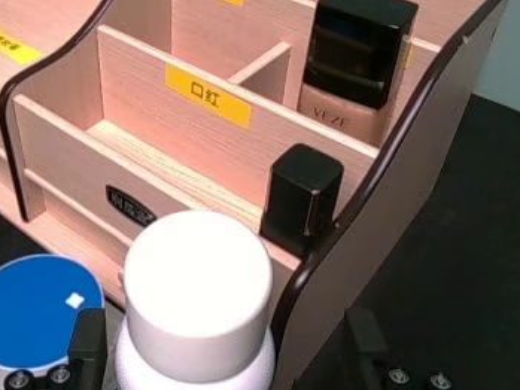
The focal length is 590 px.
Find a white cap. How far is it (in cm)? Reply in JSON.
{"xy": [198, 276], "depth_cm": 13.6}
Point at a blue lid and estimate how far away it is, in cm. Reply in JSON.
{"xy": [24, 308], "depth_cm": 22.8}
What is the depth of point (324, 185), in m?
0.191
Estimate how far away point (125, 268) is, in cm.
13.9
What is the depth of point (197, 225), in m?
0.145
